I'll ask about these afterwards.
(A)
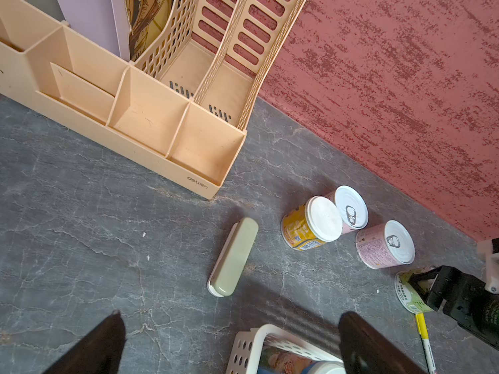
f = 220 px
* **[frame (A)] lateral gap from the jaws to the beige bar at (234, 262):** Right by 0.4 centimetres
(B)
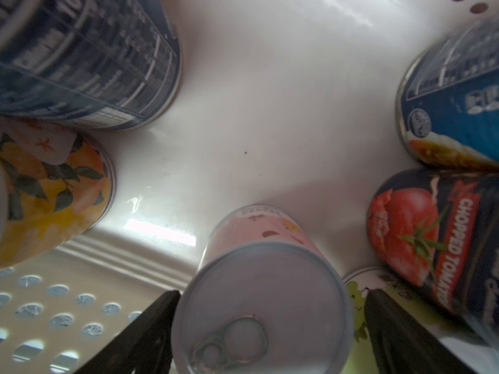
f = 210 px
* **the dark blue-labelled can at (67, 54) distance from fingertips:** 10.9 centimetres
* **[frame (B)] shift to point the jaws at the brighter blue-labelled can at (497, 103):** Right by 9.5 centimetres / up by 7.5 centimetres
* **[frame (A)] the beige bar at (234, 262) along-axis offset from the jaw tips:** 15.9 centimetres
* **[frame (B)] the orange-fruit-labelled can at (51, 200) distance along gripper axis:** 1.6 centimetres
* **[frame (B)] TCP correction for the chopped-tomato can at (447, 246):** Right by 7.8 centimetres / up by 2.2 centimetres
